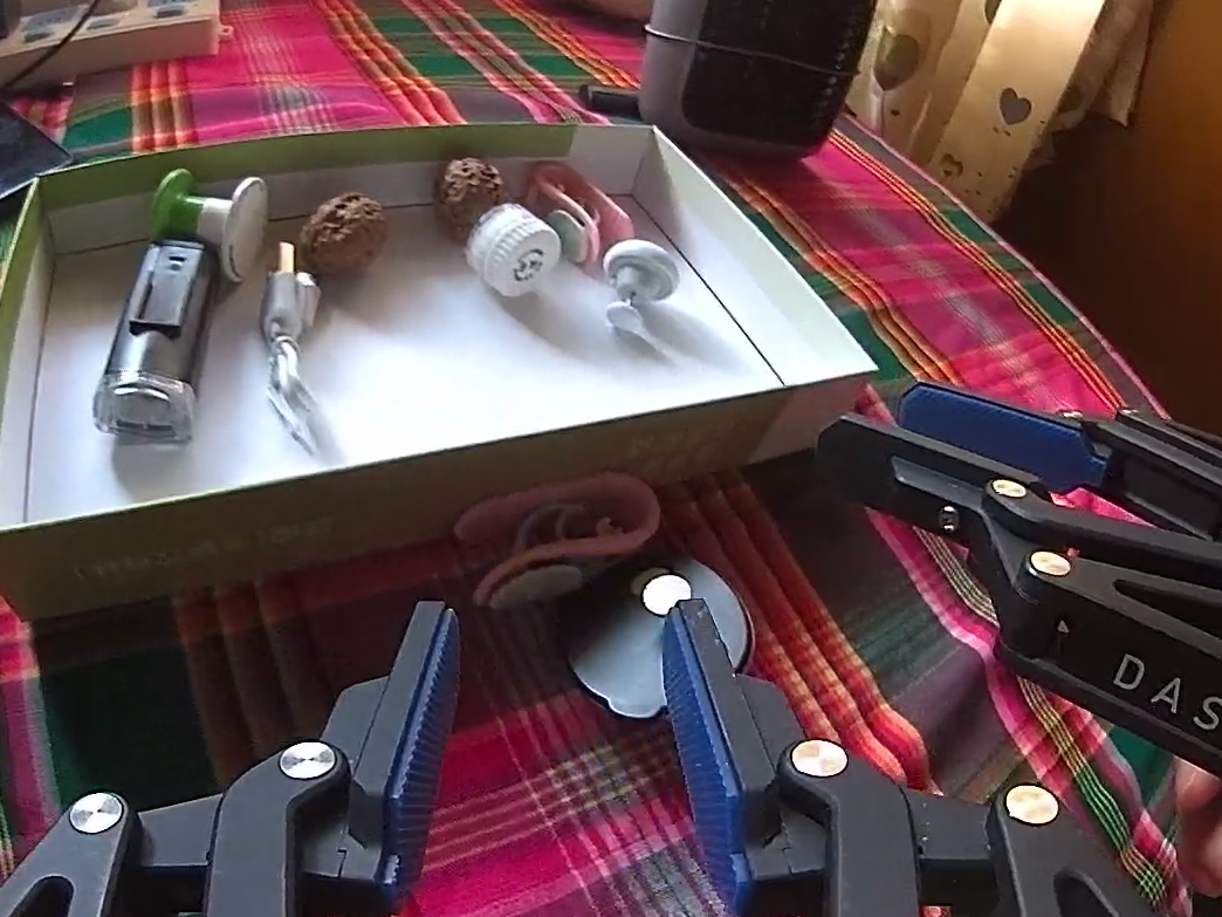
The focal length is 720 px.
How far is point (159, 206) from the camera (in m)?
0.190
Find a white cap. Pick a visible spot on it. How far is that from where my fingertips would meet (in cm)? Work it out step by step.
Where the fingertips would meet: pixel (557, 625), depth ≈ 13.1 cm
White cap: pixel (513, 245), depth ≈ 22.0 cm
Forward = object depth - fingertip depth = 22.0 - 13.1 = 8.9 cm
Right of the fingertips ≈ -1.4 cm
Down from the fingertips ≈ -9.5 cm
Distance = sqrt(forward^2 + right^2 + down^2) = sqrt(8.9^2 + (-1.4)^2 + (-9.5)^2) = 13.1 cm
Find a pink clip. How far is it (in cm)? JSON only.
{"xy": [577, 198], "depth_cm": 26.8}
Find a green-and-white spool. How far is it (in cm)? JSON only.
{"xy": [214, 210], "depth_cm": 19.6}
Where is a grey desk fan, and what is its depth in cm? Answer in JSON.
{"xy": [753, 28], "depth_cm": 30.2}
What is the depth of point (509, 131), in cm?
25.5
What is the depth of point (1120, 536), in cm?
9.6
